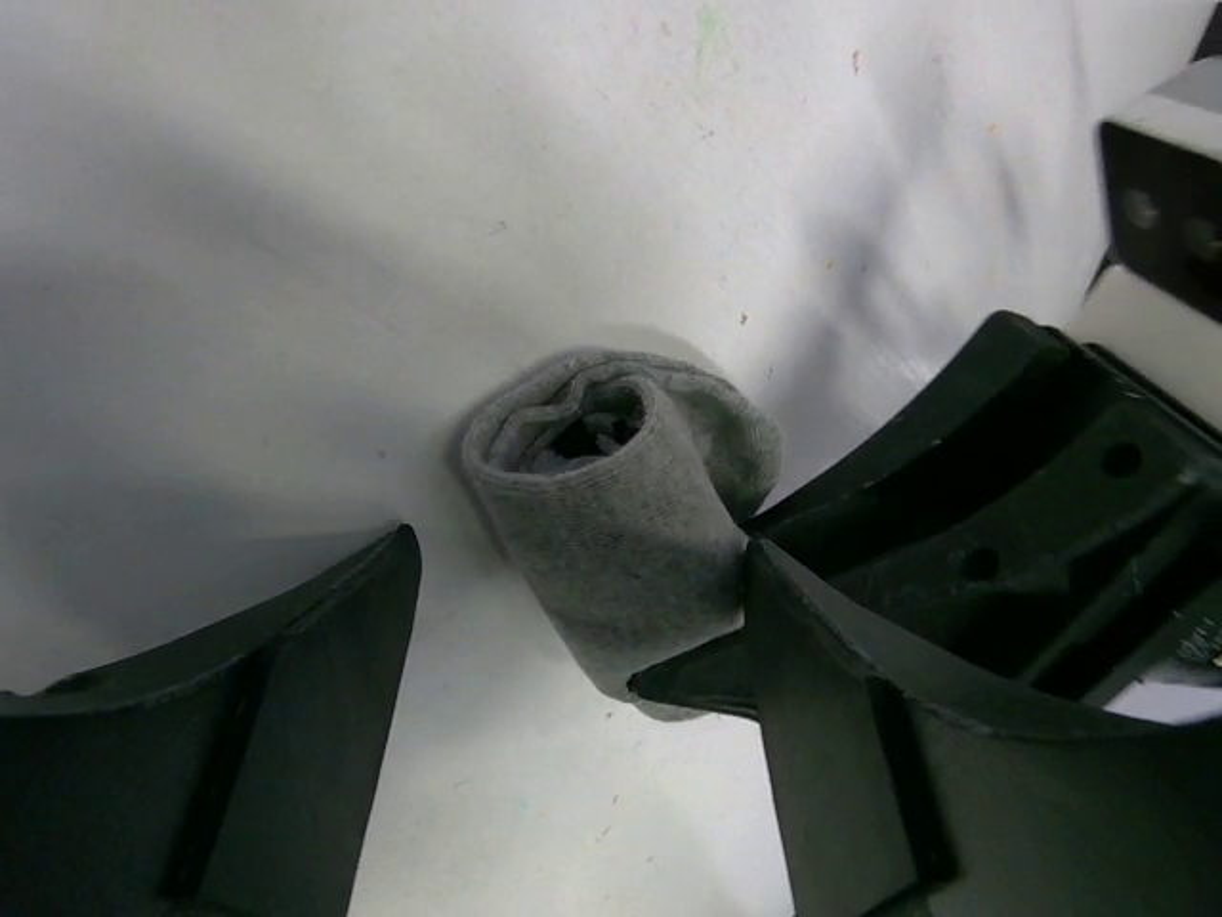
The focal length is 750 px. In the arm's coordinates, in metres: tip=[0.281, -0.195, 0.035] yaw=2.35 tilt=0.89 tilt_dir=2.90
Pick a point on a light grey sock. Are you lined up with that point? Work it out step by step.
Light grey sock: pixel (617, 467)
Going straight down, the gripper lands at: (578, 552)
Error right in the picture ≈ 0.006 m
Error up in the picture ≈ 0.018 m
Picture right, in the arm's axes = (cos(yaw), sin(yaw)) = (cos(2.35), sin(2.35)) = (-0.703, 0.711)
Picture up, in the arm's axes = (-sin(yaw), cos(yaw)) = (-0.711, -0.703)
Move = error right * picture right + error up * picture up = 0.006 * (-0.703, 0.711) + 0.018 * (-0.711, -0.703) = (-0.017, -0.008) m
Goal = tip + move = (0.281, -0.195) + (-0.017, -0.008) = (0.264, -0.203) m
Length of the move = sqrt((-0.017)^2 + (-0.008)^2) = 0.019 m
Lined up (within 0.02 m)? 0.019 < 0.02, so yes
